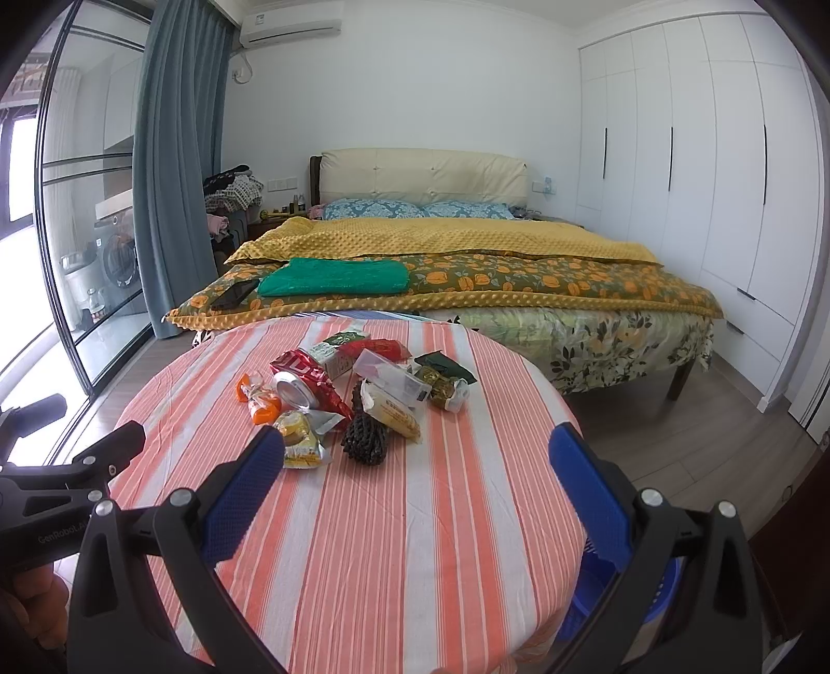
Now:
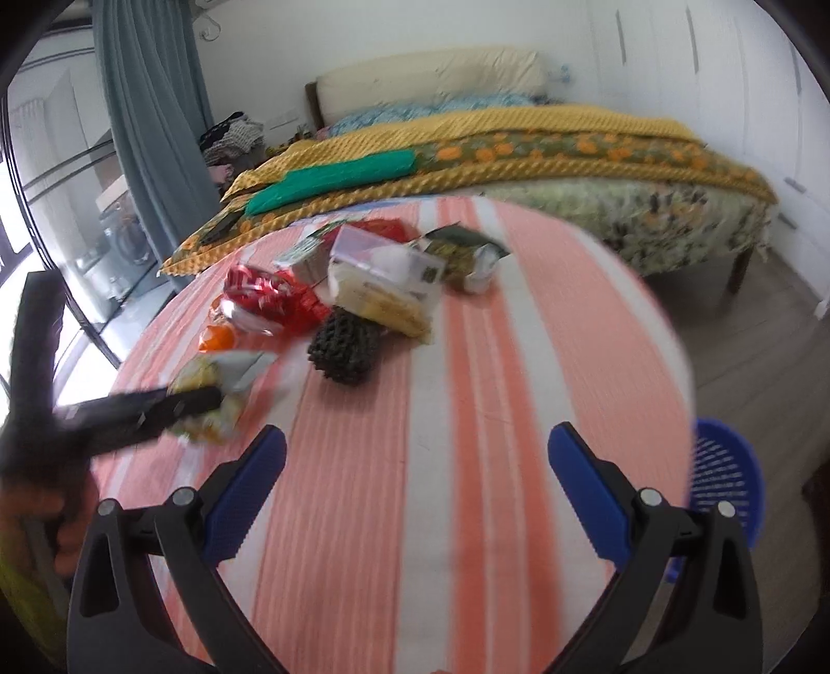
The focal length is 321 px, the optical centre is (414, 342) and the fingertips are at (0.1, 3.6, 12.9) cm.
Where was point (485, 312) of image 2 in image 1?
[457, 426]
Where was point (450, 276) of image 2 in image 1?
[434, 397]
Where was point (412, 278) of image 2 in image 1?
[407, 395]
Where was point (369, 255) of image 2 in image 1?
[375, 370]
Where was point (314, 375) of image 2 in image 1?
[337, 451]
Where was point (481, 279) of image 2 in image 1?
[456, 403]
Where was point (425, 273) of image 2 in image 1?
[420, 395]
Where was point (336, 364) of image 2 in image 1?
[364, 451]
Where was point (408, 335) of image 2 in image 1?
[405, 436]
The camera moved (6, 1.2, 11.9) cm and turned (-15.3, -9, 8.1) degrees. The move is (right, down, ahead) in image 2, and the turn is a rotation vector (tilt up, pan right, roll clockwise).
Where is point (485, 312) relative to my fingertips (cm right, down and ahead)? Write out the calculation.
Match in image 1: (457, 426)
Lens distortion: small
With the camera's turn undone = (457, 426) rotated by (15.3, 9, -8.1) degrees = (513, 329)
Shift in x = 513 - 485 = 28 px
Pixels from centre = 513 - 414 = 99 px
Depth = (focal length · move right - pixels from centre · move ahead) / shift = (321 · 6 - 99 · 11.9) / 28 = (1926 - 1178.1) / 28 = 747.9 / 28 = 26.7 cm
Right of the camera ≈ 6.1 cm
Down from the camera ≈ -2.6 cm
Offset = (right, down, depth) - fingertips = (6.1, -2.6, 26.7) - (0.1, 3.6, 12.9) = (6.0, -6.2, 13.8) cm
Between the fingers? no
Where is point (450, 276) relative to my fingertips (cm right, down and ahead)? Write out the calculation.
Match in image 1: (434, 397)
Lens distortion: small
With the camera's turn undone = (434, 397) rotated by (15.3, 9, -8.1) degrees = (487, 304)
Shift in x = 487 - 450 = 37 px
Pixels from centre = 487 - 414 = 73 px
Depth = (focal length · move right - pixels from centre · move ahead) / shift = (321 · 6 - 73 · 11.9) / 37 = (1926 - 868.7) / 37 = 1057.3 / 37 = 28.6 cm
Right of the camera ≈ 3.3 cm
Down from the camera ≈ -6.0 cm
Offset = (right, down, depth) - fingertips = (3.3, -6.0, 28.6) - (0.1, 3.6, 12.9) = (3.2, -9.6, 15.7) cm
Between the fingers? no
